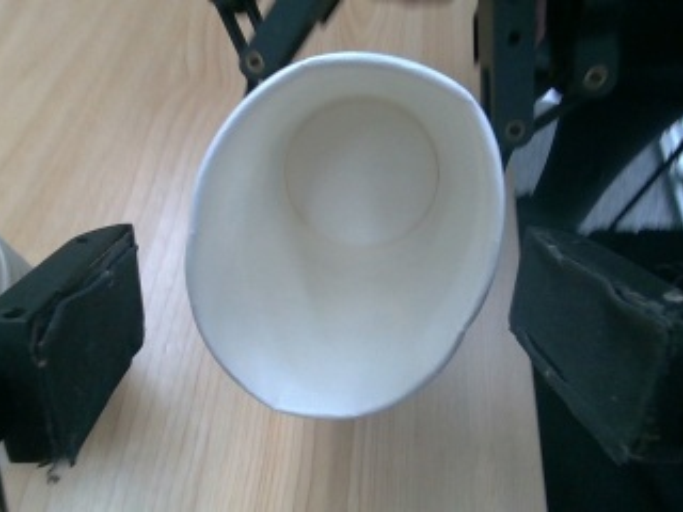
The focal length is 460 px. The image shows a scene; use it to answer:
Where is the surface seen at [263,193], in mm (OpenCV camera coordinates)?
(-23, -18, 133)

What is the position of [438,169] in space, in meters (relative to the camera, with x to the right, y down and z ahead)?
(0.029, -0.026, 0.144)

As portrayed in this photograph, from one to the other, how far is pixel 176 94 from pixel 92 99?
5.5 cm

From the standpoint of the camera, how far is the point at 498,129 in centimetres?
13.3

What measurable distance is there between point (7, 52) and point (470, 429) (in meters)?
0.382

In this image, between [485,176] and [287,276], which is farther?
[287,276]

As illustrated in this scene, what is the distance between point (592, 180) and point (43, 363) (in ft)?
1.517

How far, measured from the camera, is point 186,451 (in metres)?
0.205

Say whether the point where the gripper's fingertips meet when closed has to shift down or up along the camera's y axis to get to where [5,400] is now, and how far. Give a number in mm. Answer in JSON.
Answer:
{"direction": "down", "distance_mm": 20}

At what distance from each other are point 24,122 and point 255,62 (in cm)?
23.1

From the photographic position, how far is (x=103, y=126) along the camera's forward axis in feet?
0.936

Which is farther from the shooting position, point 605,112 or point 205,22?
point 605,112

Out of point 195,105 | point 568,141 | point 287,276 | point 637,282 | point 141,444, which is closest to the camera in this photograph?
point 637,282

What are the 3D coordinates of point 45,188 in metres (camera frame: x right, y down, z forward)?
(-0.175, -0.040, 0.257)

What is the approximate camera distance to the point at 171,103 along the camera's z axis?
303 millimetres

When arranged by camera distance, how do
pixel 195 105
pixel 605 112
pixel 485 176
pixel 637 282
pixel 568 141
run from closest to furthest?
pixel 637 282
pixel 485 176
pixel 195 105
pixel 605 112
pixel 568 141

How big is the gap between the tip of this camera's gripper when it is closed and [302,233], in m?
0.038

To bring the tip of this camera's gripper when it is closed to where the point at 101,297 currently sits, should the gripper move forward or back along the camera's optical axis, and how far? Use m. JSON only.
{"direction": "back", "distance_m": 0.031}

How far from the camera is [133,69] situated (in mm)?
313

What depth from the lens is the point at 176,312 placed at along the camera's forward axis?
235 millimetres

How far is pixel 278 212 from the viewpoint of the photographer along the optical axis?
14.0 centimetres

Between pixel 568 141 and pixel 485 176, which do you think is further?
pixel 568 141

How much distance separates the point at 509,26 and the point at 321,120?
55mm

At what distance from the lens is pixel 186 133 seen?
11.49 inches

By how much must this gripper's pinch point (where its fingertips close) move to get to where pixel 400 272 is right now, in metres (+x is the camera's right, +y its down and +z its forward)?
(0.018, 0.003, 0.030)

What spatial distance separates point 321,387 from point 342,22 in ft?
1.081

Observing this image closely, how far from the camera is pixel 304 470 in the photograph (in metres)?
0.209
